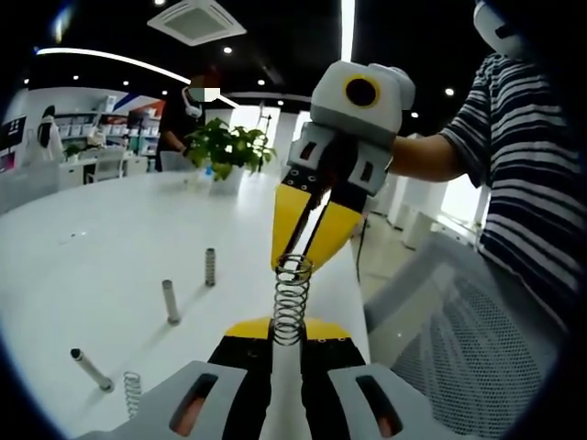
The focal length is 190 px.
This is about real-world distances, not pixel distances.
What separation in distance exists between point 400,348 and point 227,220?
0.483m

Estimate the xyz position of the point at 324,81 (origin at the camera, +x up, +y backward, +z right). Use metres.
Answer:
(0.116, -0.121, 0.027)

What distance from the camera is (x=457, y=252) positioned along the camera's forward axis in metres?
0.185

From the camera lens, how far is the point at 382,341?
22.9 cm

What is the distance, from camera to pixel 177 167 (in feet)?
3.915

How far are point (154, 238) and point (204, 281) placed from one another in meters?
0.173

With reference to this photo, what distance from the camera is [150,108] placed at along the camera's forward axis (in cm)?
323.9

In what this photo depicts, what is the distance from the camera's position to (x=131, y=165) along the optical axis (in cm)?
206.0

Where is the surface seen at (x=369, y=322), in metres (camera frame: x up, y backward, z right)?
(-0.155, -0.270, 0.127)

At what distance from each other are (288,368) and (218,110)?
20.092ft

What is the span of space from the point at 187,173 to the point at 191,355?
126.9 centimetres

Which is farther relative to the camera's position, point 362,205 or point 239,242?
point 239,242

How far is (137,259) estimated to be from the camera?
247 millimetres

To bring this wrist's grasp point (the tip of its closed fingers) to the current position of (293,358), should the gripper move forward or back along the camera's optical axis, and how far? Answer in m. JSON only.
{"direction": "forward", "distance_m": 0.056}

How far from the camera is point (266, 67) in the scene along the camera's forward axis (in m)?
2.936

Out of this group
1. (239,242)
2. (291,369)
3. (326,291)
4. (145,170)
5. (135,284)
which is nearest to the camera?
(291,369)

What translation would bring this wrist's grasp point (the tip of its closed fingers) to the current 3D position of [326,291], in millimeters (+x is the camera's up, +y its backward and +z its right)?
(-46, -186, 54)

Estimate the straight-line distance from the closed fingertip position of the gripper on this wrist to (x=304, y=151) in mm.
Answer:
117

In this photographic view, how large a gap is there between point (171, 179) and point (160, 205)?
20.16 inches

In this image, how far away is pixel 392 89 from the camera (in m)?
0.104

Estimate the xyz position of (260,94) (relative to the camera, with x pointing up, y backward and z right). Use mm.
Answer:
(3470, -4205, -807)

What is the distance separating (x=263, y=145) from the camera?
810 millimetres

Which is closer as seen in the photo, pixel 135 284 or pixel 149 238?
pixel 135 284

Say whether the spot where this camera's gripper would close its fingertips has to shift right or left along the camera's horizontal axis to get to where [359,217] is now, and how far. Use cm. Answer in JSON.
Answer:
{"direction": "right", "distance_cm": 3.7}

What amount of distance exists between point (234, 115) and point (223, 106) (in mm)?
500

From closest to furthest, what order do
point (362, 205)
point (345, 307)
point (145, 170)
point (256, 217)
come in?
1. point (362, 205)
2. point (345, 307)
3. point (256, 217)
4. point (145, 170)

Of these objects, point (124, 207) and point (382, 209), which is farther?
point (382, 209)
